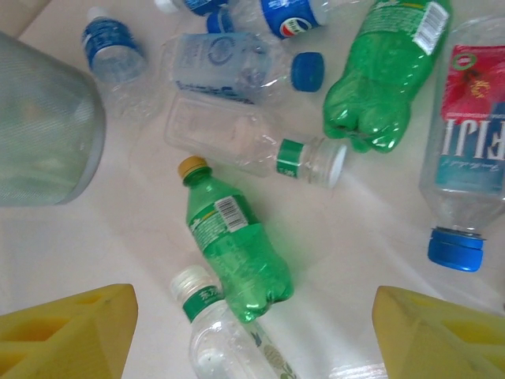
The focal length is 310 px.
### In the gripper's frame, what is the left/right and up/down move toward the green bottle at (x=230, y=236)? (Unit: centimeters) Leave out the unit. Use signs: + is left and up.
(2.0, -7.9)

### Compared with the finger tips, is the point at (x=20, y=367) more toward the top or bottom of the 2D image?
Bottom

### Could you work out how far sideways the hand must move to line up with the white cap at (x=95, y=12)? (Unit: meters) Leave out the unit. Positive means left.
0.202

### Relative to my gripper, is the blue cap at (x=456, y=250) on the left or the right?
right

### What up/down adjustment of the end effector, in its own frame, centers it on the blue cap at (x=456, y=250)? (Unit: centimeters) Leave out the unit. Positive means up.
-5.0

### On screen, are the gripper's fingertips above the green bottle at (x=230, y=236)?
No

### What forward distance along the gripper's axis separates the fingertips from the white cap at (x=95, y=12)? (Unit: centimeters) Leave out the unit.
37.8

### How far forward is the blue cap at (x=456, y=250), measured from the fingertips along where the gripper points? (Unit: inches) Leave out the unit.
3.5

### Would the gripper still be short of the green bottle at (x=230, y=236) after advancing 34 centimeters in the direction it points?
No

